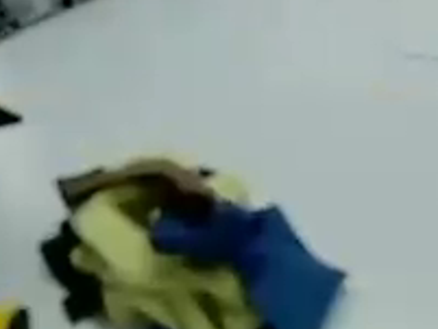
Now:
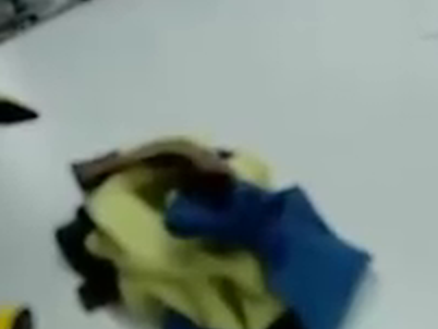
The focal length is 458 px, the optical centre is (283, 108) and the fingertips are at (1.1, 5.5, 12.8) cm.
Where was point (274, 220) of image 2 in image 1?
[253, 239]
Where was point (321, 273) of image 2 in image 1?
[298, 289]
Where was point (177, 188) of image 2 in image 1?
[160, 206]
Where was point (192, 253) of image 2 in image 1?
[175, 269]
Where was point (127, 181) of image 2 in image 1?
[111, 198]
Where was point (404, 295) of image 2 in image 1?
[379, 311]
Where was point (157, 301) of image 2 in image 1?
[141, 314]
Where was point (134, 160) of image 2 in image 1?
[118, 178]
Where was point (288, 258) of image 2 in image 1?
[266, 275]
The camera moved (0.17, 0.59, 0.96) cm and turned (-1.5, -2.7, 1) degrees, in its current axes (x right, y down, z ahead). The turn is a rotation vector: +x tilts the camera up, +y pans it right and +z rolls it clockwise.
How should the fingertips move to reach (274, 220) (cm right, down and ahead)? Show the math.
Same point in image 1: (253, 239)
Lens distortion: small
Corrected for the turn = (253, 239) rotated by (1.5, 2.7, -1) degrees = (277, 226)
Parallax in y = 226 − 220 = 6 px, too small to triangulate
Estimated depth ≈ 22.9 cm
Right of the camera = (x − centre x) × depth / focal length = (274 − 283) × 22.9 / 458 = -0.5 cm
Down from the camera = (y − centre y) × depth / focal length = (220 − 108) × 22.9 / 458 = 5.6 cm
From the fingertips = (right, down, depth) − fingertips = (-0.5, 5.6, 22.9) − (1.1, 5.5, 12.8) = (-1.6, 0.1, 10.1) cm
Would closing now pinch that exact spot? no
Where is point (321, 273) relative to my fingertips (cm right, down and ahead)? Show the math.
Same point in image 1: (298, 289)
Lens distortion: too large to triangulate
Estimated depth ≈ 21.9 cm
Right of the camera ≈ 1.9 cm
Down from the camera ≈ 8.3 cm
From the fingertips = (right, down, depth) − fingertips = (1.9, 8.3, 21.9) − (1.1, 5.5, 12.8) = (0.8, 2.8, 9.1) cm
Would closing now pinch that exact spot? no
